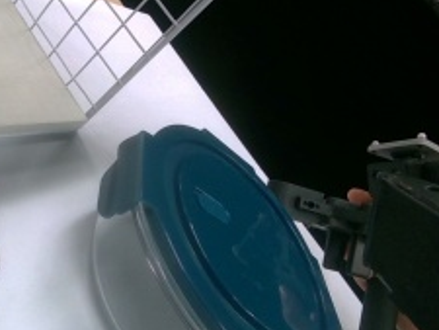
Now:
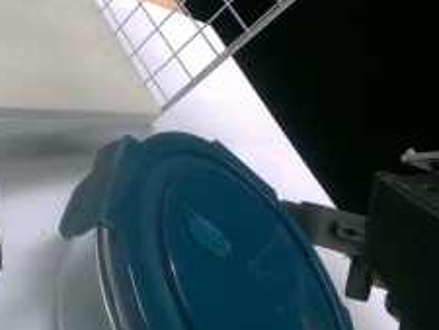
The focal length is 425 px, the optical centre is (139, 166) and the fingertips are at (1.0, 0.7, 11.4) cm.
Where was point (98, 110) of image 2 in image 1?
[16, 123]
